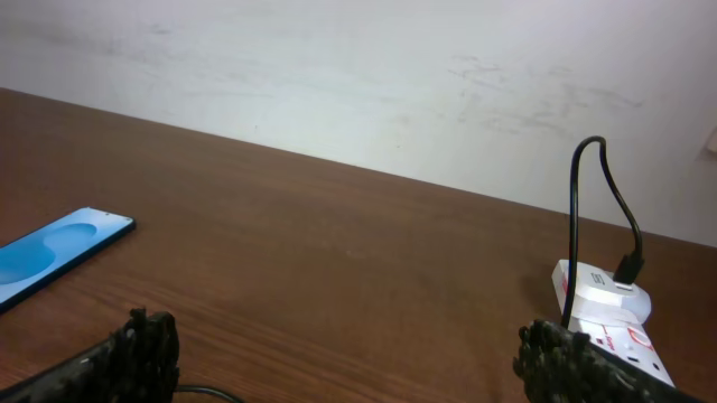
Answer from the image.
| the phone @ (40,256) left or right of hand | Left. |
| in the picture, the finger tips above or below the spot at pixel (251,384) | Above. |
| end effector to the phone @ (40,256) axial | 21 cm. |
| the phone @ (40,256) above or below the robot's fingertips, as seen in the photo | Above. |
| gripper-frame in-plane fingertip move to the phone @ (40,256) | 30 cm to the left and 12 cm down. |
